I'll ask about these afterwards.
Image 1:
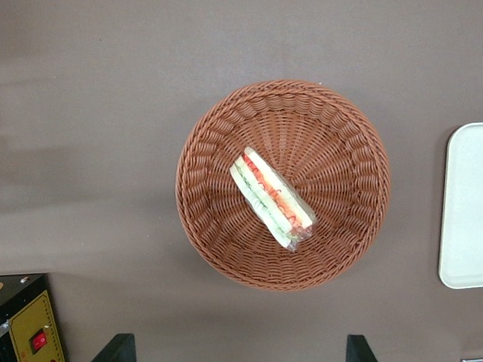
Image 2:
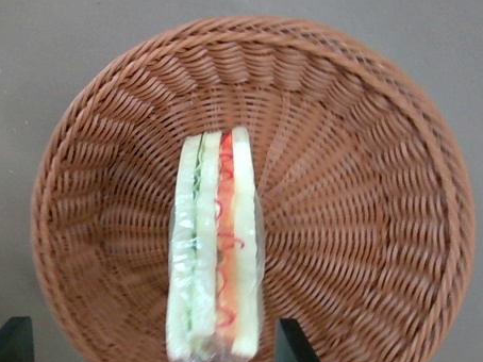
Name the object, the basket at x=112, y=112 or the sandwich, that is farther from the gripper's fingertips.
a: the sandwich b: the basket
b: the basket
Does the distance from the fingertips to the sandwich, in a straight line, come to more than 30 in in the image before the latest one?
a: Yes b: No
b: No
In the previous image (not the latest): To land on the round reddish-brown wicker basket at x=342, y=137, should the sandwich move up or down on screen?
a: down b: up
b: up
